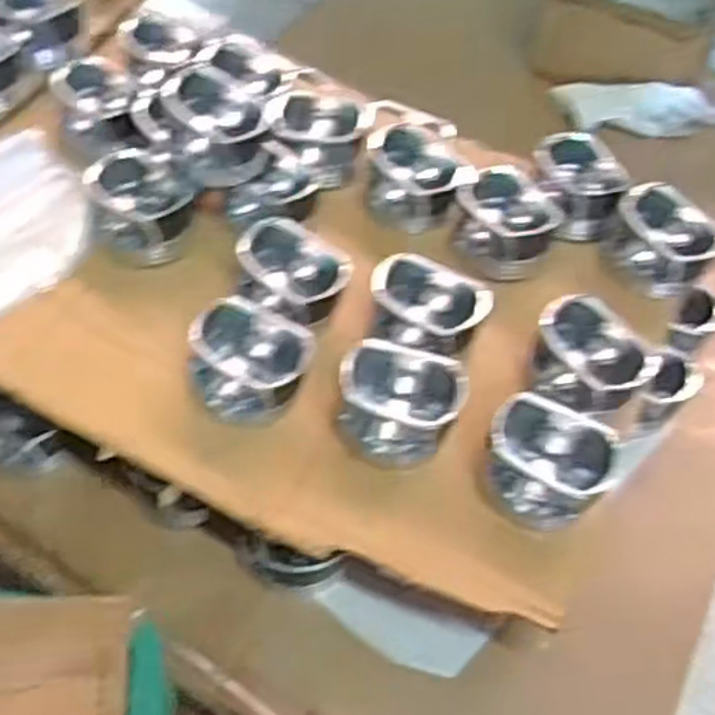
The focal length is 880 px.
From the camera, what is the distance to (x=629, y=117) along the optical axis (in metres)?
0.838

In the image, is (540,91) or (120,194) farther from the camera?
(540,91)

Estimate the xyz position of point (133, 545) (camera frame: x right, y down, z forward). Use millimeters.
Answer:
(-150, 125, 573)

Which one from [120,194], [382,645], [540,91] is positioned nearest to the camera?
[382,645]

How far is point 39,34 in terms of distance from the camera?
0.713 m

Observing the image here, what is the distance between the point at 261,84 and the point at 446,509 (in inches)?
15.59

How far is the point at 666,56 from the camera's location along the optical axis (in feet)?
2.696

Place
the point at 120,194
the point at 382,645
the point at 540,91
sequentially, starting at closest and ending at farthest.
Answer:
the point at 382,645
the point at 120,194
the point at 540,91

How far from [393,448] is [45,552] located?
0.797ft

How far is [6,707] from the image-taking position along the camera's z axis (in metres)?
0.439

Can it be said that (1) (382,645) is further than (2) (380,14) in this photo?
No

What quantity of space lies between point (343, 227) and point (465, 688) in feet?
1.178

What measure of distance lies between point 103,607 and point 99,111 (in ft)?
1.320

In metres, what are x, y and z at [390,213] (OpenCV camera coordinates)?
(0.023, -0.111, 0.680)

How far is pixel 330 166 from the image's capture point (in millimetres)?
694

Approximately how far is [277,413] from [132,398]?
0.312 ft

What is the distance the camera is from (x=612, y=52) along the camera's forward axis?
82.3 centimetres

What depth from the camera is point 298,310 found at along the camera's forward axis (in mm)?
584

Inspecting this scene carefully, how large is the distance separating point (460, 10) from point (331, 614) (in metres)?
0.617

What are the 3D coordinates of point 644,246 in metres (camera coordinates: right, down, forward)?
(0.203, -0.079, 0.642)

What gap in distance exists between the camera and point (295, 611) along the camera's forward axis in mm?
563

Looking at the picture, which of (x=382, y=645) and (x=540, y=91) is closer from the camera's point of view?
(x=382, y=645)

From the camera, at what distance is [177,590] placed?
22.01 inches
